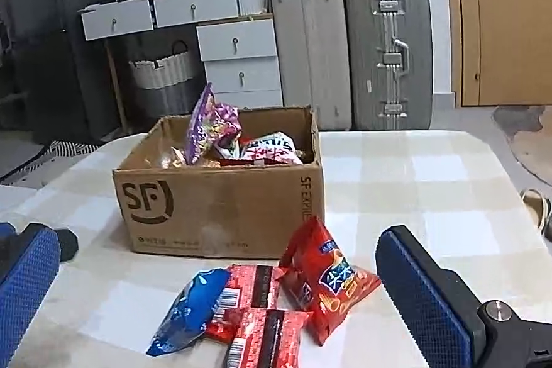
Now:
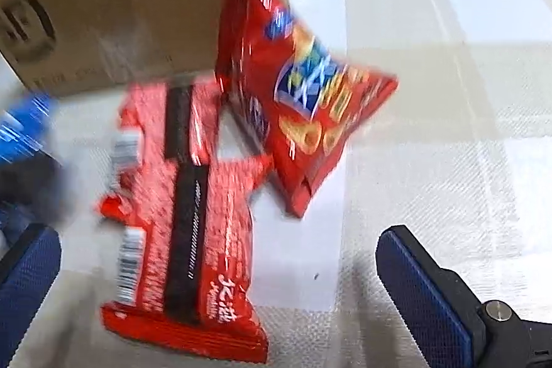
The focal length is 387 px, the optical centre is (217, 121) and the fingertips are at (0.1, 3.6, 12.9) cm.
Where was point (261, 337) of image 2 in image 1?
out of view
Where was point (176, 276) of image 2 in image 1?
[263, 363]
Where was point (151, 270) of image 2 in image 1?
[249, 359]
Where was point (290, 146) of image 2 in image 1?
[322, 308]
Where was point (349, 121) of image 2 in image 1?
[354, 299]
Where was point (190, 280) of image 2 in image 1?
[270, 366]
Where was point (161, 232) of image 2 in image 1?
[256, 341]
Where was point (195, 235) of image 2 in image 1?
[275, 344]
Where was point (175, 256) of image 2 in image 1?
[263, 353]
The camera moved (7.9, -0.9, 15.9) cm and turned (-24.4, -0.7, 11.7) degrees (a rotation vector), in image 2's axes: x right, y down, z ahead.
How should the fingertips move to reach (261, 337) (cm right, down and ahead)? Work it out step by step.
In image 1: out of view, so can't triangulate
Depth by eye ≈ 13.7 cm
Right of the camera ≈ 1.8 cm
Down from the camera ≈ 8.7 cm
From the fingertips = (right, down, depth) - fingertips = (1.8, 8.7, 13.7) - (0.1, 3.6, 12.9) = (1.7, 5.1, 0.8) cm
If I closed now, would that point be between the fingertips? no
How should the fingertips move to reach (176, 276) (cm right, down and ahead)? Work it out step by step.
In image 1: (263, 363)
Lens distortion: too large to triangulate
Depth by eye ≈ 14.8 cm
Right of the camera ≈ -1.7 cm
Down from the camera ≈ 6.3 cm
From the fingertips = (right, down, depth) - fingertips = (-1.7, 6.3, 14.8) - (0.1, 3.6, 12.9) = (-1.8, 2.7, 1.9) cm
If I closed now, would that point be between the fingertips? no
